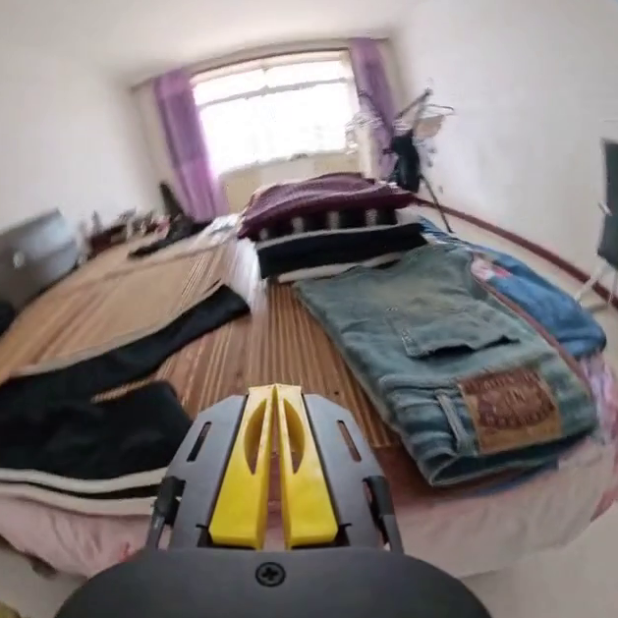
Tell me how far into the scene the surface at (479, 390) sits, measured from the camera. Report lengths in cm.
around 25 cm
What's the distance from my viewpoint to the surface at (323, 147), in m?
around 4.42 m
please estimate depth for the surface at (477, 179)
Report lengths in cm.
around 307 cm
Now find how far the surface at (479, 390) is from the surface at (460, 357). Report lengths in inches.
around 3 in
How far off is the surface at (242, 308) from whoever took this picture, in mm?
around 579 mm
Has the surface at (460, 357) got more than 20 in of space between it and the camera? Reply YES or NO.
NO
